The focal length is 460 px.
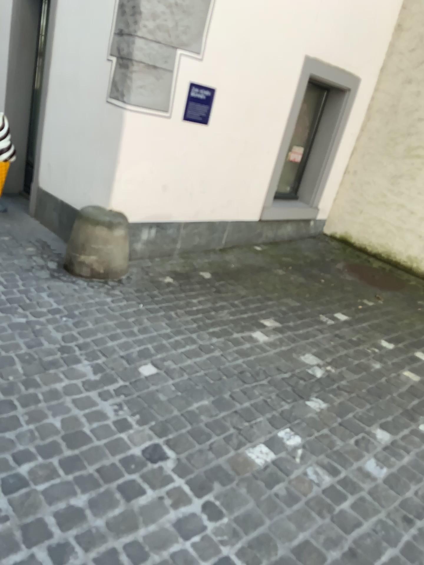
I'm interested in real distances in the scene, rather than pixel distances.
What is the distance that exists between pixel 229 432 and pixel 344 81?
4.13m

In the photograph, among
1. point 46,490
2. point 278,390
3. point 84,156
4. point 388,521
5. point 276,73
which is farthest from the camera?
point 276,73

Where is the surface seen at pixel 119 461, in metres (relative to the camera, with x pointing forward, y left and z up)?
(1.80, 0.37, -0.71)

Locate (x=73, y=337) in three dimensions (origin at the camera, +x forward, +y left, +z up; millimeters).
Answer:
(2586, 786, -319)

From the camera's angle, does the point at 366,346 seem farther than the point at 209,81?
No

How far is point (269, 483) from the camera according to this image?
1.83m

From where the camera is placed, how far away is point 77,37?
379 cm

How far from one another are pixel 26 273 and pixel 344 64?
3725 mm

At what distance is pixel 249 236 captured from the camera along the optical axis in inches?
195

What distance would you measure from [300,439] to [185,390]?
603 millimetres

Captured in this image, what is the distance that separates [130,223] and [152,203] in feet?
0.84

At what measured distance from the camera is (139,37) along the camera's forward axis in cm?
316

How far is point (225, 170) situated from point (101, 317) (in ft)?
6.36

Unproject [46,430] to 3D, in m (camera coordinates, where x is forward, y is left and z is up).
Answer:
(1.89, 0.68, -0.61)

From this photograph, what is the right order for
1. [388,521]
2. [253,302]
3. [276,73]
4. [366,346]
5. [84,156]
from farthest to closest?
1. [276,73]
2. [84,156]
3. [253,302]
4. [366,346]
5. [388,521]

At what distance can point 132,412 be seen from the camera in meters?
2.09

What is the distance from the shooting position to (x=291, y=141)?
15.6 feet

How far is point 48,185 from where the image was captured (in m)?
4.44

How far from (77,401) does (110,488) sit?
522 millimetres

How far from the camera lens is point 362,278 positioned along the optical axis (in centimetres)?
467

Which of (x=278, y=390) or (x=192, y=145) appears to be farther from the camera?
(x=192, y=145)

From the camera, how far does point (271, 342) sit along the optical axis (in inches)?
117
